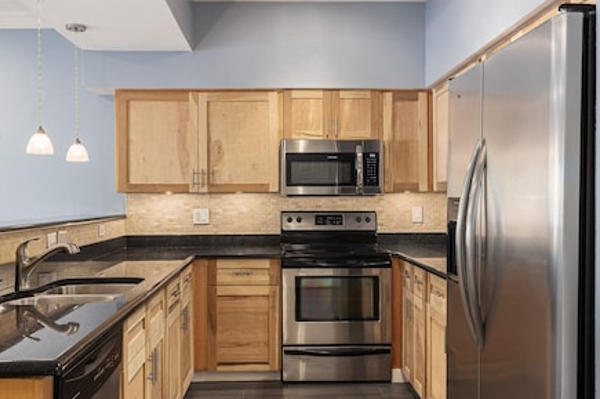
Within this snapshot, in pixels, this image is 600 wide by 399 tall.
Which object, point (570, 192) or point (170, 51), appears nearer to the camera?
point (570, 192)

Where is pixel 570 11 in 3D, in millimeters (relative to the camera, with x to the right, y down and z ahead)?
(713, -495, 1525)

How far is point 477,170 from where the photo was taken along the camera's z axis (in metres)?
1.92

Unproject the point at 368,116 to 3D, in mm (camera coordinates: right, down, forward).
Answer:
(524, -628, 4338)

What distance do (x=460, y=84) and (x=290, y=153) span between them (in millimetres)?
2130

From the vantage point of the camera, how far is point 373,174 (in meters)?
4.26

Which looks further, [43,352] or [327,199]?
[327,199]

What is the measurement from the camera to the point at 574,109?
151cm

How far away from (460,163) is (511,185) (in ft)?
1.46

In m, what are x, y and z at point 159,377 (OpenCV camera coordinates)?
(-0.69, 0.87, 2.73)

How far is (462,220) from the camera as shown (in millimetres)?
1952

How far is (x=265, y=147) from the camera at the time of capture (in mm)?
4295

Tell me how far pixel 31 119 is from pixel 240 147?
5.79ft

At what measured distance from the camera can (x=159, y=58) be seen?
167 inches

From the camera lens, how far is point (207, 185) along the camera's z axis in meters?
4.26

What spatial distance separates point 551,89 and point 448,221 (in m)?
0.86

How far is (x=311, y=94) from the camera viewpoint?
432cm

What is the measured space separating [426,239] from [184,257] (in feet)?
6.67

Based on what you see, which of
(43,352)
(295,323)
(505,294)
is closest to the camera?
(43,352)

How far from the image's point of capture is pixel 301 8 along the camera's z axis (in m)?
4.34

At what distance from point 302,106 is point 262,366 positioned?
1945mm

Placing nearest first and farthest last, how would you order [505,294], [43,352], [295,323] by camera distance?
[43,352]
[505,294]
[295,323]

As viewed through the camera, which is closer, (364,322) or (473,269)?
(473,269)
